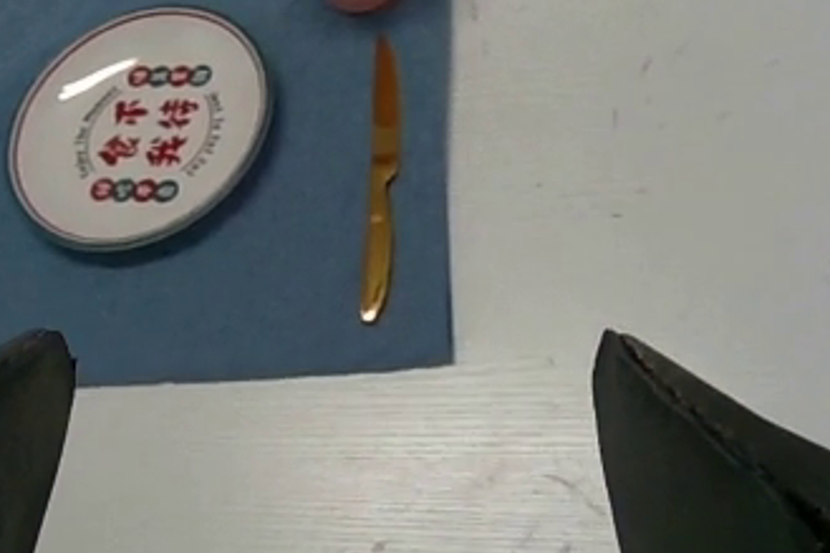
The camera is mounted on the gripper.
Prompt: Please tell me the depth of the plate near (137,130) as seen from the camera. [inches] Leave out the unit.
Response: 27.7

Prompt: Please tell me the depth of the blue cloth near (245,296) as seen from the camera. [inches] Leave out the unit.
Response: 24.5

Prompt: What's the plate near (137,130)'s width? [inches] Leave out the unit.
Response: 7.7

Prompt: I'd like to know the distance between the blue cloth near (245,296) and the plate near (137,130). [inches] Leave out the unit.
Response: 6.5

